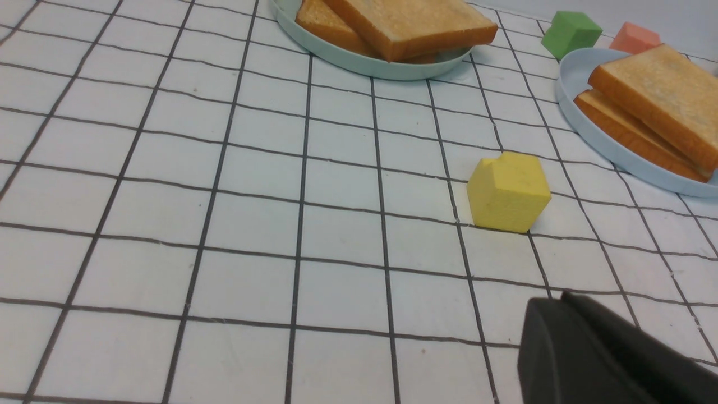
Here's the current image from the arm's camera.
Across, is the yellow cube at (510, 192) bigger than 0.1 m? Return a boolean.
false
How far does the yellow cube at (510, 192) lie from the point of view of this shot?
about 0.293 m
